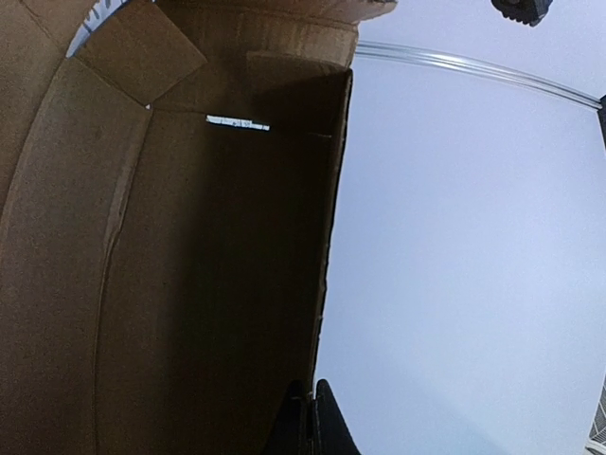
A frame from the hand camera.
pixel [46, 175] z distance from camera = 0.10 m
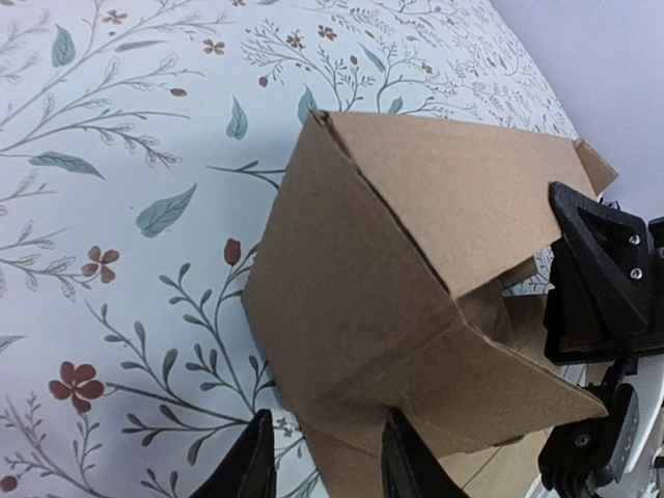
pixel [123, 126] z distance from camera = 0.13 m
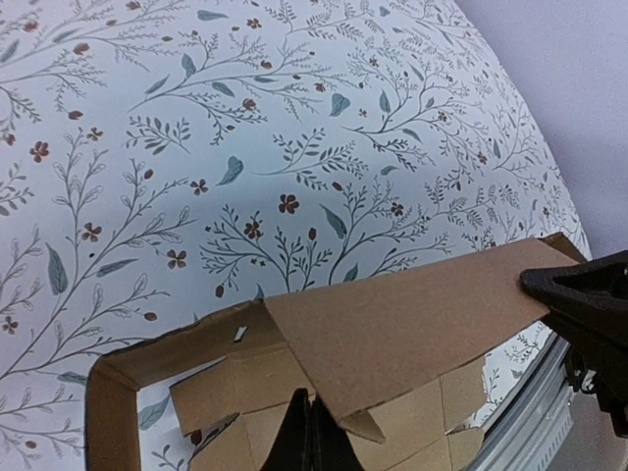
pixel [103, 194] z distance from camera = 0.20 m
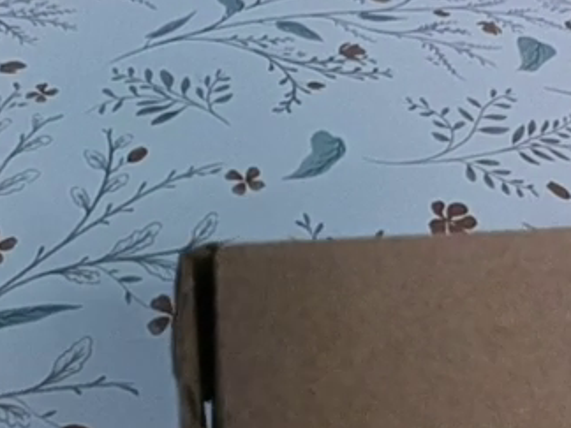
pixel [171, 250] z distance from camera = 0.18 m
